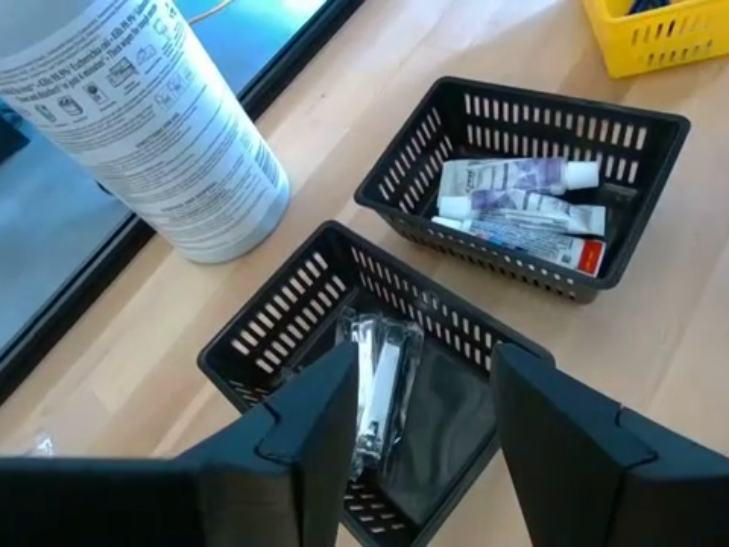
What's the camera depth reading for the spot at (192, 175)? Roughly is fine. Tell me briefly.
Estimated at 0.31 m.
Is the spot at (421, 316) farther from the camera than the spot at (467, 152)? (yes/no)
No
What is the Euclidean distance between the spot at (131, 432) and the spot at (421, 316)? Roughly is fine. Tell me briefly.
It comes to 0.21 m.
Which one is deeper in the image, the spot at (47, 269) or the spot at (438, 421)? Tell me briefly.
The spot at (47, 269) is further.
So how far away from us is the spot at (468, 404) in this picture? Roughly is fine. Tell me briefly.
That's 0.26 m.
